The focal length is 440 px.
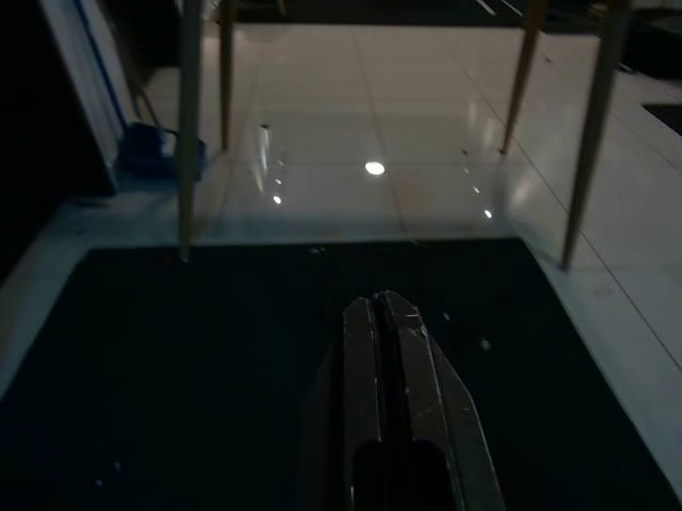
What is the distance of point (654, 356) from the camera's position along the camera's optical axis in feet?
3.42

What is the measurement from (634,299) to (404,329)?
1.33 metres

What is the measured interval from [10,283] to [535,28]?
1.64 m

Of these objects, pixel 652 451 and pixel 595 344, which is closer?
pixel 652 451

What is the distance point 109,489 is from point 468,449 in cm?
94.8

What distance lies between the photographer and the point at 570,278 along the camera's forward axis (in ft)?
4.00

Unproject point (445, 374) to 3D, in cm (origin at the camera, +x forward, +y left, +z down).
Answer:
(8.6, -1.9, 2.4)

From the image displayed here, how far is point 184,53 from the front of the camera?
907mm

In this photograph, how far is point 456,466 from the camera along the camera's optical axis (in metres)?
0.06

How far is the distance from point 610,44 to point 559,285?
0.60 m

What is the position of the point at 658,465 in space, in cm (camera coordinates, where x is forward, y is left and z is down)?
(85.6, -60.4, 41.5)

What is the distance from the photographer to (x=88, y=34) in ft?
4.08

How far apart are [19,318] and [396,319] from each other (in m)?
1.26

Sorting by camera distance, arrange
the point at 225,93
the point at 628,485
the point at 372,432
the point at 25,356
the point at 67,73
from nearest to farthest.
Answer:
1. the point at 372,432
2. the point at 628,485
3. the point at 25,356
4. the point at 67,73
5. the point at 225,93

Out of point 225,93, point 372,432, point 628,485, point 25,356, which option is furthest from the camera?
point 225,93

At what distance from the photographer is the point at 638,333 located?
1.09 m

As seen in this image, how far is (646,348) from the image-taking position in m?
1.06

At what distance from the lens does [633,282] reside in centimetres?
122.2

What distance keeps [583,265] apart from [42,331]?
1.43 metres

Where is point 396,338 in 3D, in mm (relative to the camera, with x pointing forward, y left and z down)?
(84, -9, 16)

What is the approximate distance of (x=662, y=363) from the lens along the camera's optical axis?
1.03m

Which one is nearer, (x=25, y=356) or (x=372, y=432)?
(x=372, y=432)

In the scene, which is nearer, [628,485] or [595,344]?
[628,485]
